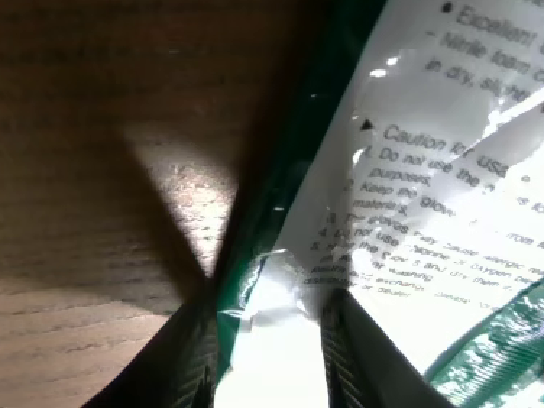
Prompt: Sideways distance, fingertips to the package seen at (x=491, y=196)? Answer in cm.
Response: 4.1 cm right

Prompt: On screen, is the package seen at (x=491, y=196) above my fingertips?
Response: Yes

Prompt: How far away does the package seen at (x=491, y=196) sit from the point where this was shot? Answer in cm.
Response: Approx. 8.2 cm

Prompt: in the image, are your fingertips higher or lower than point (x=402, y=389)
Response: Higher

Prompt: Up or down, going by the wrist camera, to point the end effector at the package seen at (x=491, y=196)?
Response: Up

